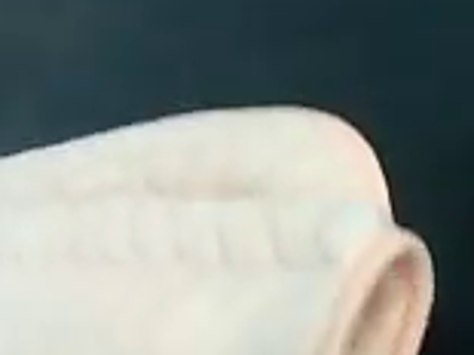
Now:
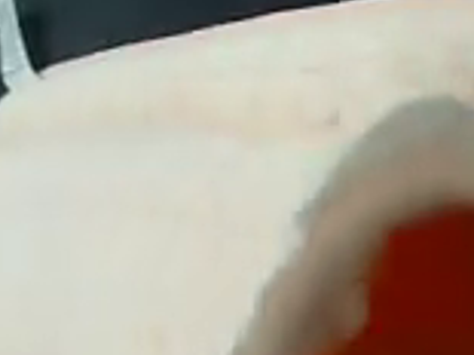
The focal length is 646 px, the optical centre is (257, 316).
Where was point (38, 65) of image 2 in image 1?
out of view
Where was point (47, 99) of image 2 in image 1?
out of view
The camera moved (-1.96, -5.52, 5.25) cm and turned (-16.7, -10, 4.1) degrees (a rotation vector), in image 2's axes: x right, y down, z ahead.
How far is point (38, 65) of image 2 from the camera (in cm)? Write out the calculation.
Same point in image 1: out of view, so can't triangulate
Depth by eye ≈ 27.2 cm
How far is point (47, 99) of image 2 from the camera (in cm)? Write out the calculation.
Same point in image 1: out of view, so can't triangulate
Depth by eye ≈ 23.4 cm
